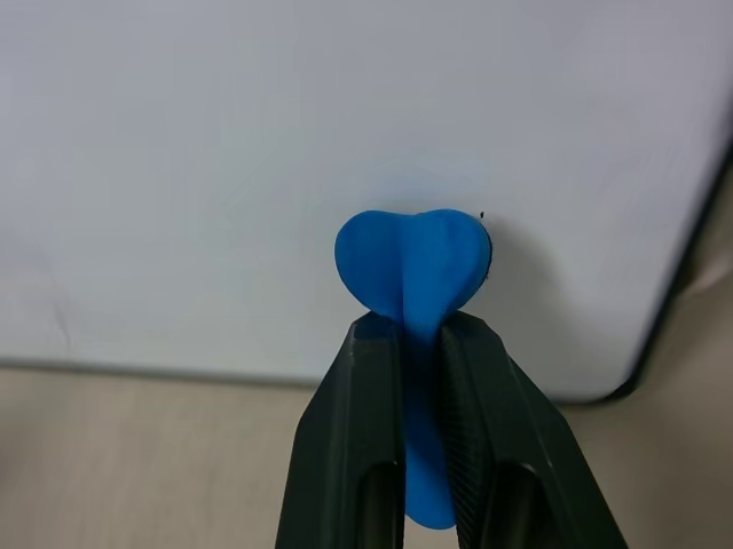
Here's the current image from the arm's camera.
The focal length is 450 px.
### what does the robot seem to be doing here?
It's probably wiping the white surface with the soft blue piece in its gripper, though a single frame doesn't confirm that.

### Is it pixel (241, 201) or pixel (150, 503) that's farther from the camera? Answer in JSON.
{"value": "pixel (150, 503)"}

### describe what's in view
Two dark gripper fingers are pinching a soft blue piece that bulges out into two rounded lobes at its tip. Behind it is a large white panel with a rounded corner and a dark edge on the right, lying over a beige surface. There are a couple of tiny dark specks next to the blue piece.

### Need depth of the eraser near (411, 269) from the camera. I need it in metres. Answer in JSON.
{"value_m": 0.090}

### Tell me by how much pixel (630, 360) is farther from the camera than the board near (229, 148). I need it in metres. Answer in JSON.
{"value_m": 0.028}

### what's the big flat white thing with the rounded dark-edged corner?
It looks like a whiteboard.

